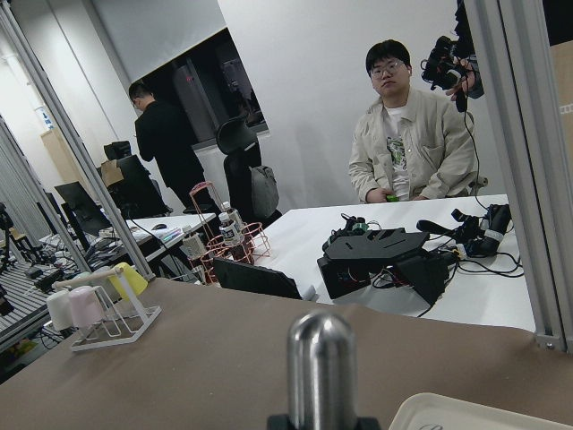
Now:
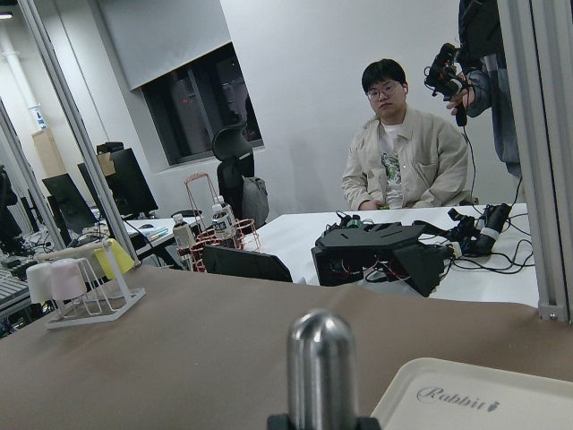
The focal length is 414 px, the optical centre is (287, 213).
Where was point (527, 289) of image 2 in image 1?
hidden
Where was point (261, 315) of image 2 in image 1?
[271, 338]
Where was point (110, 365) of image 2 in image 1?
[132, 395]
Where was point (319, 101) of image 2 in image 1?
[320, 83]
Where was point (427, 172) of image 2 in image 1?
[433, 155]
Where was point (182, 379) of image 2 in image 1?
[199, 411]
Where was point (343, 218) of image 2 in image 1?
[348, 220]
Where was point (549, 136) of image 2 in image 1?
[536, 181]
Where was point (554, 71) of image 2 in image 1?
[537, 120]
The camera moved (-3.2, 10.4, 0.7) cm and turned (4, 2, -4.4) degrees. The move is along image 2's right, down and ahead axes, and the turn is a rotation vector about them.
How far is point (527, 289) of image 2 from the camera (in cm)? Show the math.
In image 1: hidden, so can't triangulate
Estimated depth ~ 80.0 cm
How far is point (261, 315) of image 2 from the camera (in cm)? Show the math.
In image 1: (271, 338)
Lens distortion: small
Without the rotation = (271, 338) rotated by (-4, -2, 4.4) degrees = (245, 368)
Parallax in y = 368 - 315 = 53 px
Pixels from centre = 368 - 213 = 155 px
Depth = (focal length * move down - pixels from centre * move ahead) / parallax = (414 * 10.4 - 155 * 0.7) / 53 = (4305.6 - 108.5) / 53 = 4197.1 / 53 = 79.2 cm
